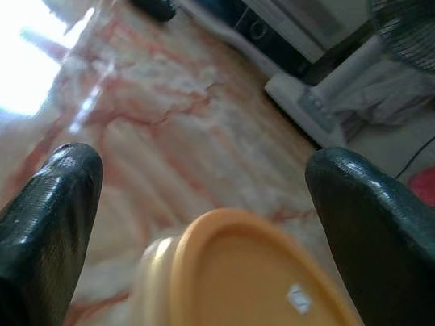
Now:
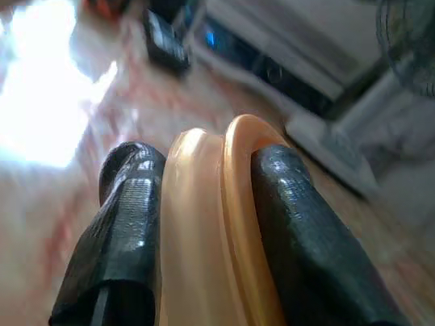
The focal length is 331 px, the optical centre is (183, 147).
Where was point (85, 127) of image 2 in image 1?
[59, 70]
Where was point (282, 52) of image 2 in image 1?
[267, 8]
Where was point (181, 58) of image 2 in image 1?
[165, 2]
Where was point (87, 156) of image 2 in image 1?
[62, 98]
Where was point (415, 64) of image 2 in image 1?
[400, 31]
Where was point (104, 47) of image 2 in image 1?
out of view
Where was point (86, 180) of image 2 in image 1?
[60, 121]
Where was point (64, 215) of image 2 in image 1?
[35, 158]
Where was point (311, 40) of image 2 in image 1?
out of view
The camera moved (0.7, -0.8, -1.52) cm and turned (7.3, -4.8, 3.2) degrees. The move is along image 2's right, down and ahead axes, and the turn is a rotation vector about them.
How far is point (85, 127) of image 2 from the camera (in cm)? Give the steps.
In image 1: (59, 70)
Lens distortion: small
Without the rotation = (59, 70) rotated by (-7.3, 4.8, -3.2) degrees = (89, 121)
Disparity in y = 121 - 127 = -6 px, too small to triangulate
Depth by eye: about 30.7 cm
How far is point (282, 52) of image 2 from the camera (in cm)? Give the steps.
In image 1: (267, 8)
Lens distortion: small
Without the rotation = (267, 8) rotated by (-7.3, 4.8, -3.2) degrees = (286, 48)
Disparity in x = 286 - 282 = 4 px, too small to triangulate
Depth by eye: about 89.4 cm
